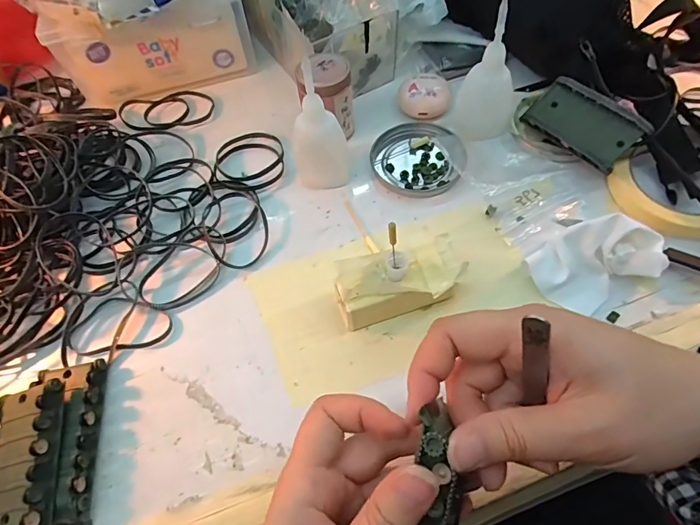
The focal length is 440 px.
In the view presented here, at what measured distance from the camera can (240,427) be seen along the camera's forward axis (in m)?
0.28

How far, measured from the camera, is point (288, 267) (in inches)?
13.23

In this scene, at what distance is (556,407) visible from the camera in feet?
0.57

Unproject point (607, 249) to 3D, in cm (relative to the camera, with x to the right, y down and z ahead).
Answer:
(17.7, -0.9, 30.1)

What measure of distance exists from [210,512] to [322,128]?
261mm

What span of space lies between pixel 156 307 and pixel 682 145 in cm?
40.9

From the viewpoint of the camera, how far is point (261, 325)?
31.1 cm

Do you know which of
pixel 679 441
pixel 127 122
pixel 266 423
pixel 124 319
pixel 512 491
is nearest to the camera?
pixel 679 441

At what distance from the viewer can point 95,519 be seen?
25.6 centimetres

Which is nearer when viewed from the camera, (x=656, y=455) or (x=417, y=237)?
(x=656, y=455)

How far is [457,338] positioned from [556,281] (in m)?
0.15

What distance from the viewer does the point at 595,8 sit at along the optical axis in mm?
359

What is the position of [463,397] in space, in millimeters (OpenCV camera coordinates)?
(52, 62, 202)

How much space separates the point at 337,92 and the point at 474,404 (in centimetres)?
26.4

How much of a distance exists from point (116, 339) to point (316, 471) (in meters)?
0.19

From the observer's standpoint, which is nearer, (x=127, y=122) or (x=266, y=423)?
(x=266, y=423)

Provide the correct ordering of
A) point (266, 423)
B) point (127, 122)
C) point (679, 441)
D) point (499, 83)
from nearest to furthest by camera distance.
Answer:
point (679, 441)
point (266, 423)
point (499, 83)
point (127, 122)

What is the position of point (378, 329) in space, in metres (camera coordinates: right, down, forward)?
(0.020, 0.047, 0.303)

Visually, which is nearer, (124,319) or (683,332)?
(683,332)

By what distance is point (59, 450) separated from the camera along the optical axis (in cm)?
26.0

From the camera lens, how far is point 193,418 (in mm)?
281

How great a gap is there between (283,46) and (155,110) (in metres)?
0.14

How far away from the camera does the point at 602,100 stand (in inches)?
13.48
